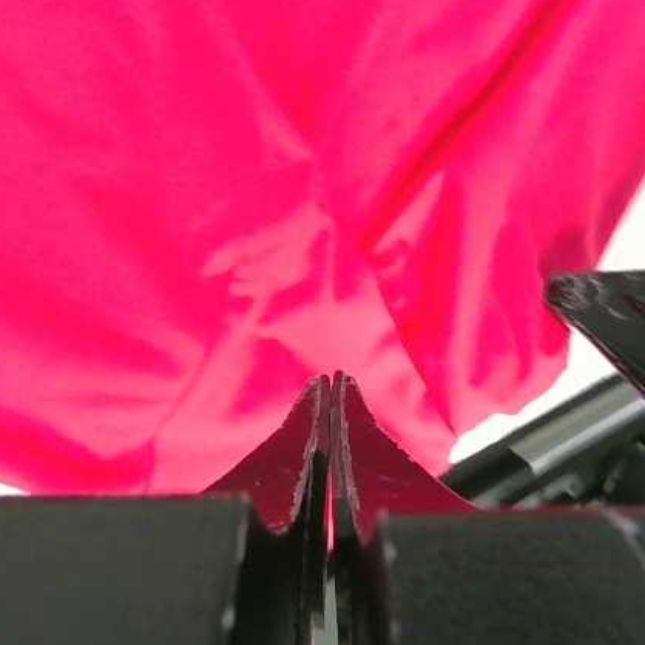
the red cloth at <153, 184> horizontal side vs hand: left
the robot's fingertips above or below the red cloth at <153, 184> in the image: below
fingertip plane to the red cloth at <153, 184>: 7.5cm
